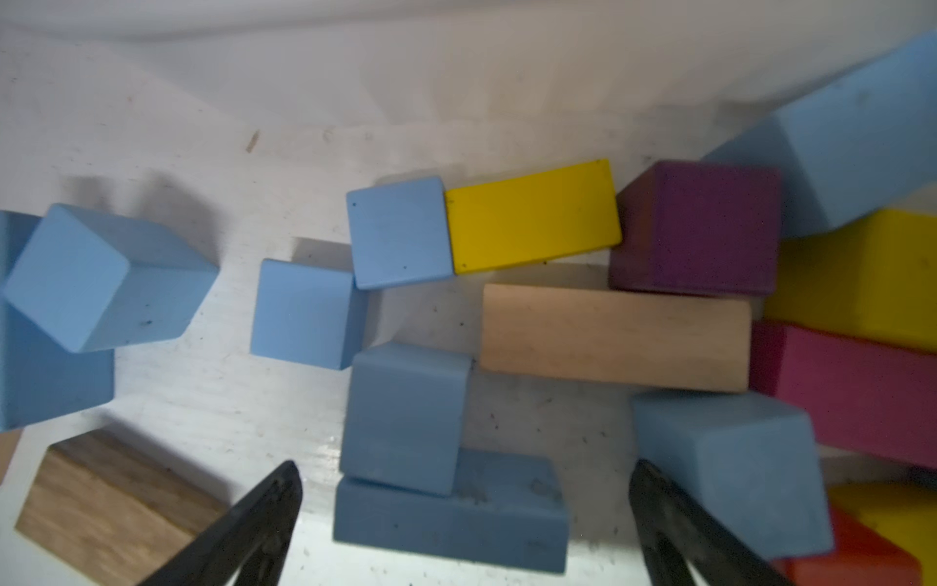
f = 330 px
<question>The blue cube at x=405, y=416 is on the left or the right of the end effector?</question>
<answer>Left.</answer>
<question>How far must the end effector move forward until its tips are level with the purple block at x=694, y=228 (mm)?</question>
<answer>15 mm.</answer>
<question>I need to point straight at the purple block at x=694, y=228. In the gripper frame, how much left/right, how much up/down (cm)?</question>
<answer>5.4 cm right / 6.5 cm up.</answer>
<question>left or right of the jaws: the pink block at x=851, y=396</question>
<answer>Right.</answer>
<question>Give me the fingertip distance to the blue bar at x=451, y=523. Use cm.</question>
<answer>1.3 cm.</answer>
